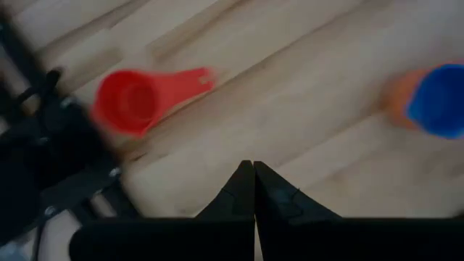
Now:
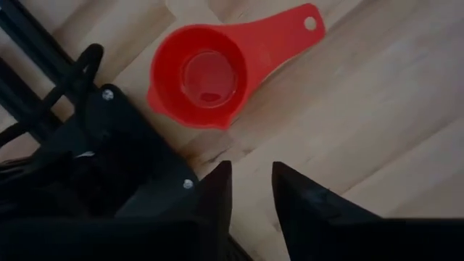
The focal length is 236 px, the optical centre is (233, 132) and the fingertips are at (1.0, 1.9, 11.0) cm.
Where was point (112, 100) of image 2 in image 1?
[67, 107]
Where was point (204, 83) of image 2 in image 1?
[134, 105]
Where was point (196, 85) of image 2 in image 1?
[129, 106]
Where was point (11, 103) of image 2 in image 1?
out of view
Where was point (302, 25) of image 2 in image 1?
[198, 80]
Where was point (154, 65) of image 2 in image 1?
[97, 91]
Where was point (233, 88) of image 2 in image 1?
[153, 111]
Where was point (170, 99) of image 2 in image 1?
[106, 113]
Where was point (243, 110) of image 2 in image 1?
[161, 127]
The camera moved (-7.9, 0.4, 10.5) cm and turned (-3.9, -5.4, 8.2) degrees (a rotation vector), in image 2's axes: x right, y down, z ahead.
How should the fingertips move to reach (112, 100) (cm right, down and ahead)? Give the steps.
Same point in image 1: (67, 107)
Lens distortion: small, but the shift is too small to rely on once the turn is undone
Depth ≈ 20.6 cm
Right of the camera ≈ -10.7 cm
Down from the camera ≈ -2.9 cm
Offset = (right, down, depth) − fingertips = (-10.7, -2.9, 20.6) − (1.0, 1.9, 11.0) = (-11.7, -4.8, 9.6) cm
Between the fingers? no
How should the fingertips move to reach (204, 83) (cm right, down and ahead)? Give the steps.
Same point in image 1: (134, 105)
Lens distortion: small
With the camera's turn undone = (134, 105) rotated by (3.9, 5.4, -8.2) degrees = (155, 102)
Shift in x = 155 − 204 = -49 px
Pixels from centre = 155 − 233 = -78 px
Depth = (focal length × move right − pixels from centre × move ahead) ÷ shift = (236 × (-7.9) − (-78) × 10.5) ÷ (-49) = (-1864.4 − (-819)) ÷ (-49) = -1045.4 ÷ (-49) = 21.3 cm
Right of the camera = (x − centre x) × depth ÷ focal length = (204 − 233) × 21.3 ÷ 236 = -2.6 cm
Down from the camera = (y − centre y) × depth ÷ focal length = (83 − 132) × 21.3 ÷ 236 = -4.4 cm
Offset = (right, down, depth) − fingertips = (-2.6, -4.4, 21.3) − (1.0, 1.9, 11.0) = (-3.6, -6.3, 10.3) cm
Between the fingers? no
